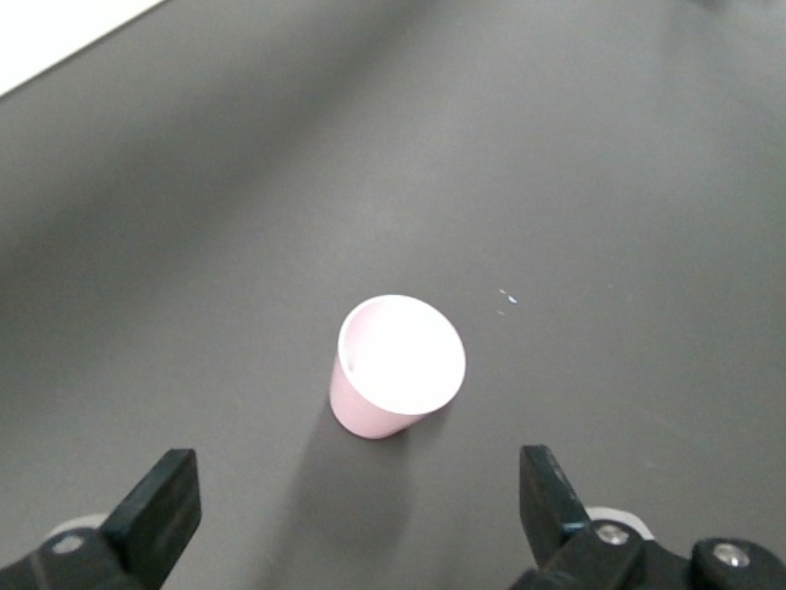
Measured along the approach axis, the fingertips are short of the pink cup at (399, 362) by 210 mm.
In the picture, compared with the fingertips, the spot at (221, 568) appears lower.
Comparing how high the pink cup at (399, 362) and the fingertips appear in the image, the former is higher.
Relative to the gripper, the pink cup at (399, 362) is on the right.
